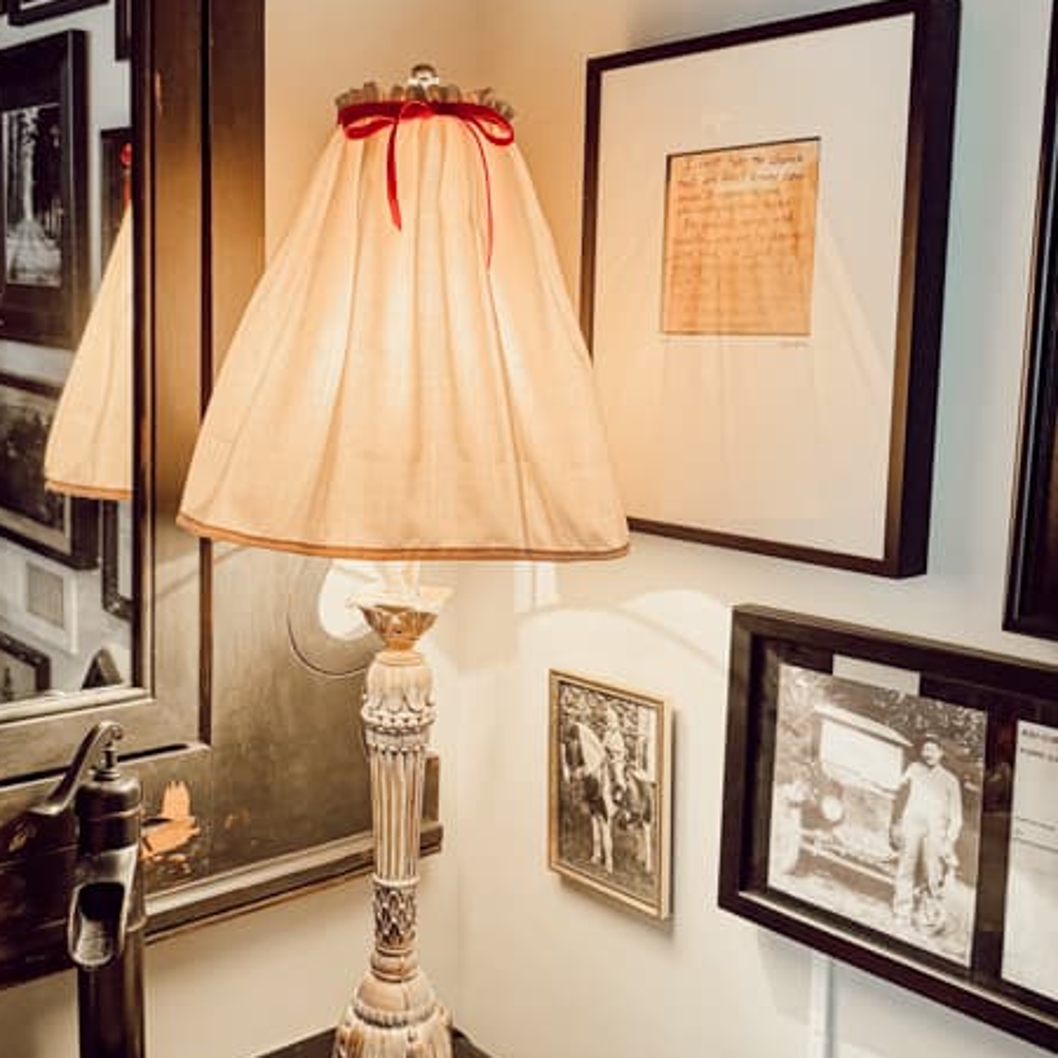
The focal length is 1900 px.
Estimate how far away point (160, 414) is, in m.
1.222
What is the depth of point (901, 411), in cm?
107.6
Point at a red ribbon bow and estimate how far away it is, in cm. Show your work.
Position in the image: (421, 109)
Opposite edges: (341, 118), (507, 146)
Span in pixels = √((507 - 341)² + (146 - 118)²) = 168 px
Actual span ≈ 9.8 cm
Distance from the camera = focal length · actual span / span in pixels = 1900 · 9.8 / 168 = 110.8 cm
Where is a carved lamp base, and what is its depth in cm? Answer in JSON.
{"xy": [395, 998], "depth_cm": 120.9}
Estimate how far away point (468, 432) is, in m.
1.057
